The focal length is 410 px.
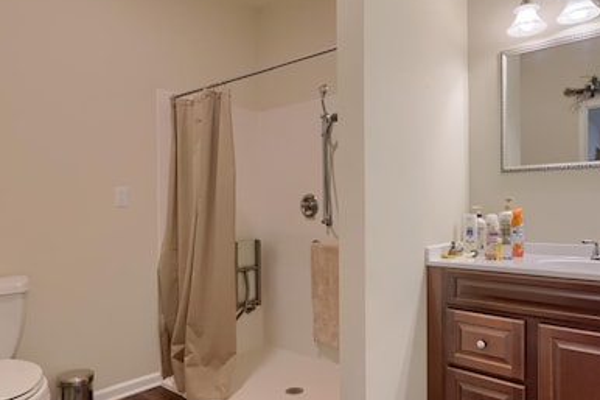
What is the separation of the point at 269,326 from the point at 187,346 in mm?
888

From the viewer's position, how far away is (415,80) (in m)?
1.79

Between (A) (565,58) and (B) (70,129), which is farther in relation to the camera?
(B) (70,129)

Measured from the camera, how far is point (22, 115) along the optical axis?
215 centimetres

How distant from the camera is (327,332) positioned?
271cm

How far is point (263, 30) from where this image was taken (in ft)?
10.7

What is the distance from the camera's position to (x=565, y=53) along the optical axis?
6.40 ft

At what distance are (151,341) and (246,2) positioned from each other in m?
2.48

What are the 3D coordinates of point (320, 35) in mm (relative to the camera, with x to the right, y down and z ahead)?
(160, -1147, 2889)

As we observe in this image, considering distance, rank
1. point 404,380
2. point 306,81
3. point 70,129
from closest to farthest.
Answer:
point 404,380 < point 70,129 < point 306,81

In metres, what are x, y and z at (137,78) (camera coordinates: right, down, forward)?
(-0.95, -0.72, 2.56)

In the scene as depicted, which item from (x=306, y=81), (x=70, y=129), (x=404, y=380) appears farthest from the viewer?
(x=306, y=81)

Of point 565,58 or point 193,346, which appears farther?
point 193,346

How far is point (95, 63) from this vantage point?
2403 millimetres

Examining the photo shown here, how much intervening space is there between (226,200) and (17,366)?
1207 millimetres

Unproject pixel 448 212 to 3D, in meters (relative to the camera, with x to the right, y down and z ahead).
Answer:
(0.76, 0.07, 2.03)

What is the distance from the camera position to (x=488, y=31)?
217 cm

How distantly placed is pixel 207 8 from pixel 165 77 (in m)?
0.65

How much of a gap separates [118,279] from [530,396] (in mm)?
2203

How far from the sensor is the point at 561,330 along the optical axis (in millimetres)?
1470

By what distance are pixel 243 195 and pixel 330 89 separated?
1019 mm

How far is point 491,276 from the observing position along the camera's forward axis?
1645 millimetres

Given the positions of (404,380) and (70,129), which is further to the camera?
(70,129)
